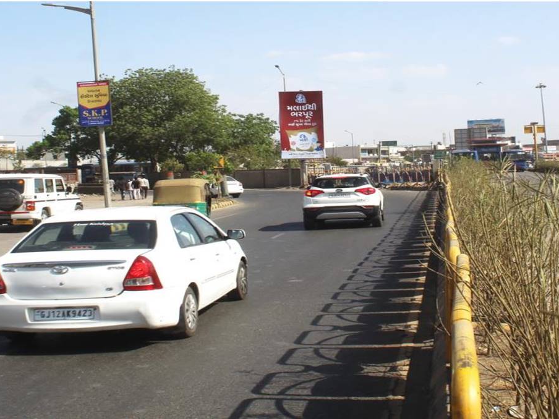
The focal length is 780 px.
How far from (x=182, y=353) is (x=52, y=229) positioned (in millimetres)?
2001

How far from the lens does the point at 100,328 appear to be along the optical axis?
7175mm

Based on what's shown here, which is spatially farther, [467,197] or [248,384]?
[467,197]

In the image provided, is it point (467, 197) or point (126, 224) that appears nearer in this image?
point (126, 224)

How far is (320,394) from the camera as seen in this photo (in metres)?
5.79

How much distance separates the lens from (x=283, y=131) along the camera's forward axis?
57.1m

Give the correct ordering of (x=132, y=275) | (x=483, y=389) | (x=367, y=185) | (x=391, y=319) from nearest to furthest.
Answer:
(x=483, y=389) → (x=132, y=275) → (x=391, y=319) → (x=367, y=185)

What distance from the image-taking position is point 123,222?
802cm

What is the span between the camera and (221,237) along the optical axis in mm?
9813

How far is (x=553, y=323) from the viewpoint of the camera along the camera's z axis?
141 inches

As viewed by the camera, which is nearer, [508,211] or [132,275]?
[508,211]

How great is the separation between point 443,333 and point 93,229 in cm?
386

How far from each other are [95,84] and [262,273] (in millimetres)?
11886

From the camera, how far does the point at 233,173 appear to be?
7315 cm

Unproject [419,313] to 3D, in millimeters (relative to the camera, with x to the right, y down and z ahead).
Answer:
(1580, 1169, 8821)

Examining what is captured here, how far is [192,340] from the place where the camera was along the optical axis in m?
7.84

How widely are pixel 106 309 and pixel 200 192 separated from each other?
18934 millimetres

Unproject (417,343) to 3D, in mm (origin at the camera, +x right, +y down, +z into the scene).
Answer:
(1293, 1258, 7350)

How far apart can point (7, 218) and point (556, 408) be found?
2285 centimetres

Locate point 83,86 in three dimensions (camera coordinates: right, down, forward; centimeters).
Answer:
(-572, -358, 2268)

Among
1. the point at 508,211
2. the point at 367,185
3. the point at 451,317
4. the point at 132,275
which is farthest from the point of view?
the point at 367,185

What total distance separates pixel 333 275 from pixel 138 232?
5019 millimetres

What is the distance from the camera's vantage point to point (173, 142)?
6772 cm
